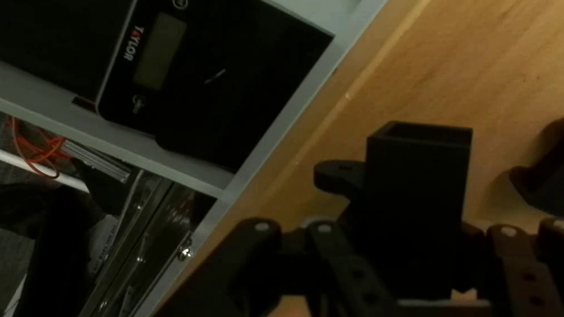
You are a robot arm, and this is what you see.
How far does the black block at <418, 179> lie from the point of view of this shot?

Its depth is about 0.127 metres.

what is distance between the point at <110, 296> and the kitchen scale at <169, 56>

They're about 0.442 metres apart.

How far is the black block at <418, 179> located from the point at <229, 265>?

Approximately 0.063 metres.

Estimate the real-world distance between the point at <187, 309> and the point at <420, 140>.

The distance is about 0.082 metres.

